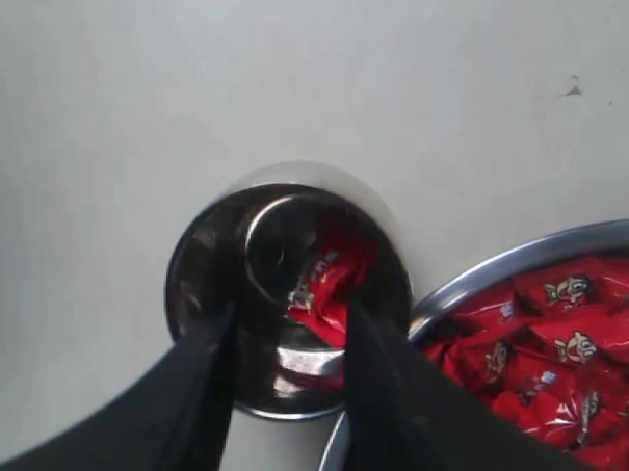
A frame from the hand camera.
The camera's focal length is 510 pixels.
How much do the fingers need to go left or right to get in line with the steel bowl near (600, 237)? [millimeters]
101 mm right
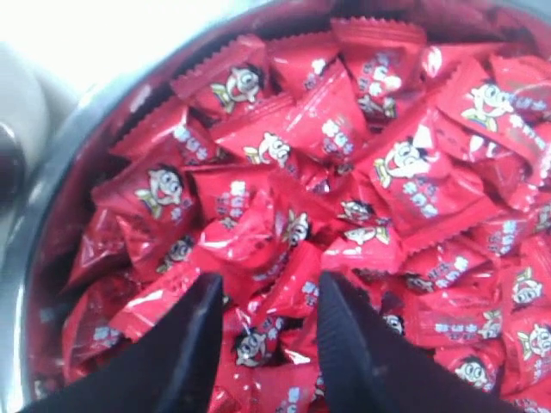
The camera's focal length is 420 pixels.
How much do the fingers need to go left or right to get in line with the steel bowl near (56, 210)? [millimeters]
61 mm left
